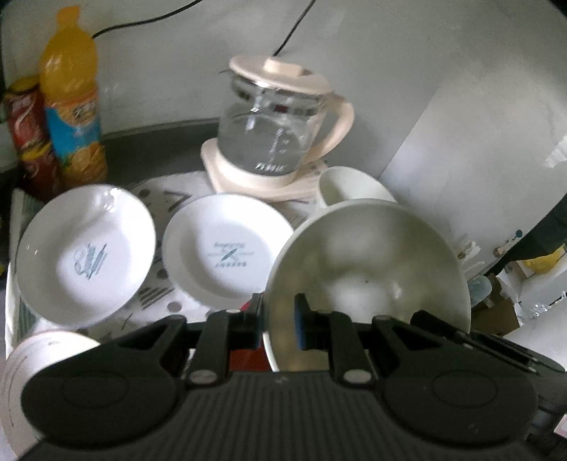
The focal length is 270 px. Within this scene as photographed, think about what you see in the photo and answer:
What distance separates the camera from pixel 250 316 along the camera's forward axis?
107 millimetres

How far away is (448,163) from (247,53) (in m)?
0.783

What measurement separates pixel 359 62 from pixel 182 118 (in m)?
0.432

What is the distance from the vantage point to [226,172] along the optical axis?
402 mm

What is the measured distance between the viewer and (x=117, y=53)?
0.867 ft

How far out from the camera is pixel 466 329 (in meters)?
0.153

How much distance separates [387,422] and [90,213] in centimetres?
40.2

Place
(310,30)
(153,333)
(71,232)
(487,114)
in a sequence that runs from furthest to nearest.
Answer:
(487,114) → (310,30) → (71,232) → (153,333)

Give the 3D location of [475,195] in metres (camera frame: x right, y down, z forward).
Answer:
(0.683, -0.140, 0.736)

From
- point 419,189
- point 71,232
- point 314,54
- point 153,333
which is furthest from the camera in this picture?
point 419,189

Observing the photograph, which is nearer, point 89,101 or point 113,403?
point 113,403

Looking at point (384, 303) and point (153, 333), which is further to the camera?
point (384, 303)

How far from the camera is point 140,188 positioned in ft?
1.215

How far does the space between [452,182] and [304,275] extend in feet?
2.920

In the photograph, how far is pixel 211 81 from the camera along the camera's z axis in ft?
1.323

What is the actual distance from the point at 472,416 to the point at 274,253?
0.342 metres

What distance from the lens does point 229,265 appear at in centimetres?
34.2

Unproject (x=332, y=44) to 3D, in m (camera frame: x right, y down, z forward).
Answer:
(0.109, -0.404, 0.442)

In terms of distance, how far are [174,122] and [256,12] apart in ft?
0.822

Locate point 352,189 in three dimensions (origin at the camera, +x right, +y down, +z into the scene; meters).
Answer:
(0.128, -0.083, 0.459)

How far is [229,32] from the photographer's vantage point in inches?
13.23

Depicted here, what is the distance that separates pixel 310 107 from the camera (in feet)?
1.069

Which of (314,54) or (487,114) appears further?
(487,114)
